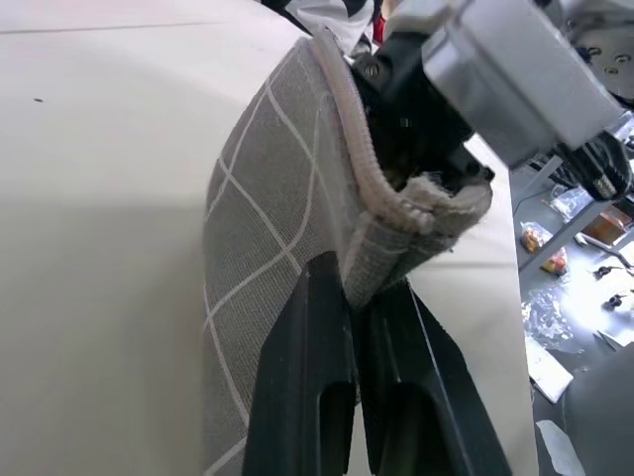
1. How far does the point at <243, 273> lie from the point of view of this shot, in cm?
12.5
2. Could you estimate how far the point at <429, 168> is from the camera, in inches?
6.0
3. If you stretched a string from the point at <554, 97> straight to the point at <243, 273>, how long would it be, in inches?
3.8
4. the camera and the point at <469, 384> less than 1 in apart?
No
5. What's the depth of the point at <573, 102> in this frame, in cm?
8.7
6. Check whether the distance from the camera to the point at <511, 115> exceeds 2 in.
Yes
